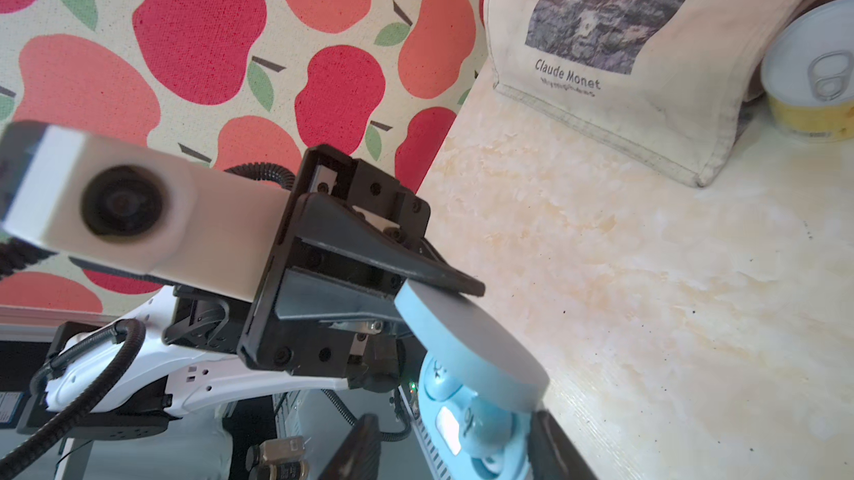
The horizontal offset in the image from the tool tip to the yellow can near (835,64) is 26.5 cm to the right.
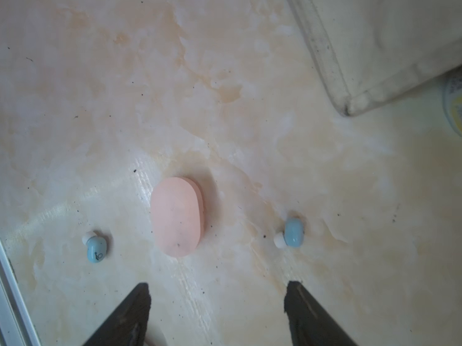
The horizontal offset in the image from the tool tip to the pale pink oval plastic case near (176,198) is 3.3 cm to the left.
